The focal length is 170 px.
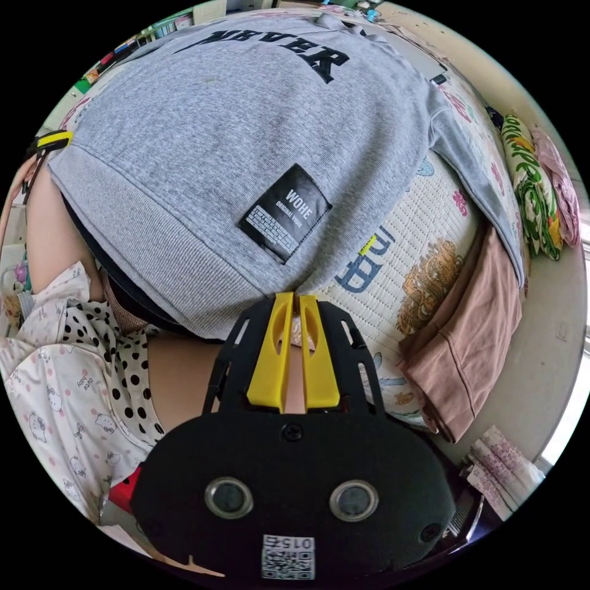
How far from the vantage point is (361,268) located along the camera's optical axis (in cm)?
16.4

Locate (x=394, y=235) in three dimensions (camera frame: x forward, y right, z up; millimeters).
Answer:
(165, 112, 70)

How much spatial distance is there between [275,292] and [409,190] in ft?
0.664

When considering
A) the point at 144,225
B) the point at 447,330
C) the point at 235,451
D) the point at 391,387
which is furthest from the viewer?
the point at 391,387

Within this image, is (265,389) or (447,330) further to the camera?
(447,330)

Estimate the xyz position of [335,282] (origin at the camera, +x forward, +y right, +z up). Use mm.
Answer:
(163, 40, 16)

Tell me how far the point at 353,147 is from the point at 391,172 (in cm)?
4.7

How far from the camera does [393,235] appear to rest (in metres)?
0.164

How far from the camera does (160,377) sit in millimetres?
176

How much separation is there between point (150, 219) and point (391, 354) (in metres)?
0.294

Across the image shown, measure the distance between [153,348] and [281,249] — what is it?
0.791 feet

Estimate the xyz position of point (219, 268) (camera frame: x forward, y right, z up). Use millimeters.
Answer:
(125, -56, 23)

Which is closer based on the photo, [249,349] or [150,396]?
[249,349]

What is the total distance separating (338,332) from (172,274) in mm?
131

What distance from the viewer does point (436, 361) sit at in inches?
6.16

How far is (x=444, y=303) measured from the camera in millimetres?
185

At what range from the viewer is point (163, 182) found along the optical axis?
3.98 inches

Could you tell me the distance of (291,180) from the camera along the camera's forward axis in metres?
0.123

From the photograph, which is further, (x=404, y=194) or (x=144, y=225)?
(x=404, y=194)

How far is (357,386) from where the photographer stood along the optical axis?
0.206 ft

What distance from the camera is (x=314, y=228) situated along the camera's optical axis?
144 millimetres

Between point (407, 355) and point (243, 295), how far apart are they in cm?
20.1

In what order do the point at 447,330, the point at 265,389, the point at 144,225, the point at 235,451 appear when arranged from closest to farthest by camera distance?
the point at 235,451
the point at 265,389
the point at 144,225
the point at 447,330
